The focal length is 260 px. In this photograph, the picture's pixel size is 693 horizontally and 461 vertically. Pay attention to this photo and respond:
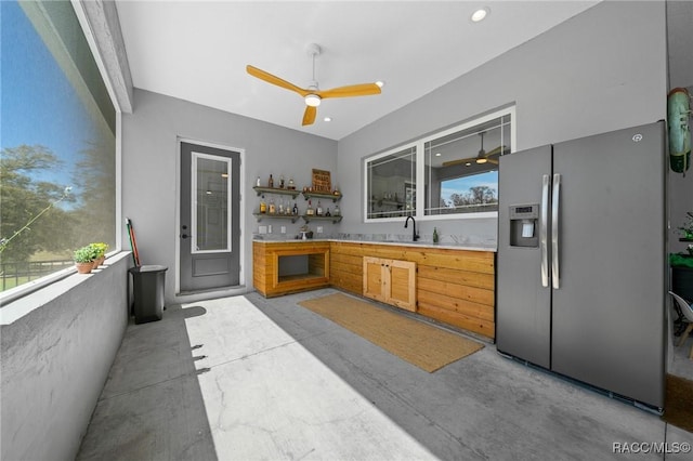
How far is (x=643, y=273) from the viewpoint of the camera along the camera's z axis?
1.61 meters

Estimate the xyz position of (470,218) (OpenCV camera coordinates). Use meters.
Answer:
(1.57, -0.16, 3.23)

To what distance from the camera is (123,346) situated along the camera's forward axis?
2.43m

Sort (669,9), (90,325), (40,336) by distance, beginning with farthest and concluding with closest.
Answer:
(669,9)
(90,325)
(40,336)

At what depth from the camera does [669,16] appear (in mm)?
2465

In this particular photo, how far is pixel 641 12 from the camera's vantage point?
2.03 meters

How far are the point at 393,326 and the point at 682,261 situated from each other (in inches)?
125

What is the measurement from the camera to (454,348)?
2.40 metres

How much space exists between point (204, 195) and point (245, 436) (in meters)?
3.73

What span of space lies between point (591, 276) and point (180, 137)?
5122 millimetres

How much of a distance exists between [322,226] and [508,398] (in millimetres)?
4214

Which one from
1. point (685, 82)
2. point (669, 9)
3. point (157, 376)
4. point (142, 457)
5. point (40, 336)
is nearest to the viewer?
point (40, 336)

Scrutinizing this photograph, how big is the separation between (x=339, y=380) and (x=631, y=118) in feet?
10.3

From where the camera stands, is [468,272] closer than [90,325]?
No

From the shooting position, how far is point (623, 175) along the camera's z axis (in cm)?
169

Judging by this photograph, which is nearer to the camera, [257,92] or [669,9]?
[669,9]

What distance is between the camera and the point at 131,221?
11.6 ft

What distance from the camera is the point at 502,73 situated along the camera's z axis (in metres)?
2.89

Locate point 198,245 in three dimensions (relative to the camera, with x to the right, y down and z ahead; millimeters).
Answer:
(-2391, 236, 4137)

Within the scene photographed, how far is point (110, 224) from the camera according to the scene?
3.04 m

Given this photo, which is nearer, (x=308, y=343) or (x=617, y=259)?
(x=617, y=259)

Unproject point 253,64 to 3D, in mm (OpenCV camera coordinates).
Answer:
(-1116, -2003, 3082)

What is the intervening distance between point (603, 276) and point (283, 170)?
180 inches
